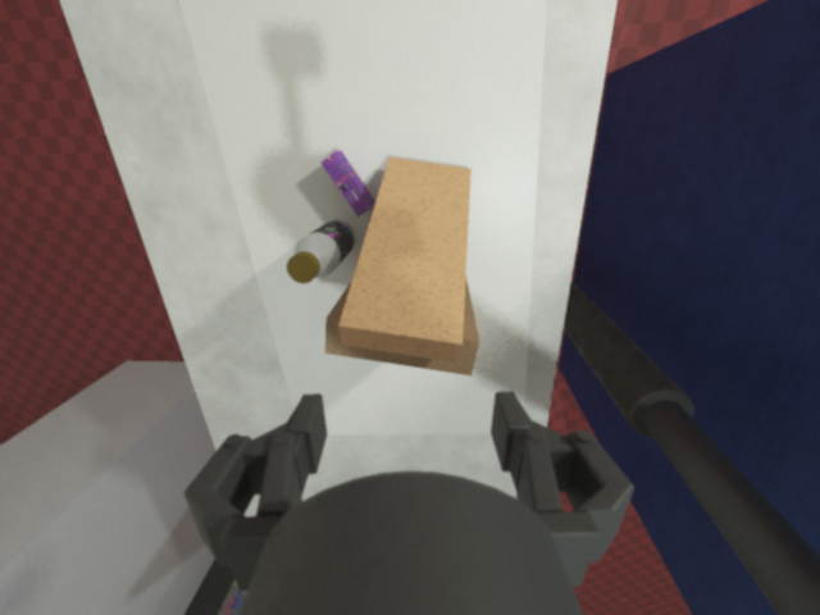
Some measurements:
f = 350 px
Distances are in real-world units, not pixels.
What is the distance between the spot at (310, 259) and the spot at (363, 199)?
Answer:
about 12.1 centimetres
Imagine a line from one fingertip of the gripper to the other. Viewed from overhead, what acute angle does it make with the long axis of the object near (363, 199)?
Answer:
about 57°
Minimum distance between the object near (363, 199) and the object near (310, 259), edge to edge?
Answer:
about 2.3 centimetres
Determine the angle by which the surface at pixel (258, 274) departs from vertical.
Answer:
about 89°
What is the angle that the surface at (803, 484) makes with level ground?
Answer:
about 90°
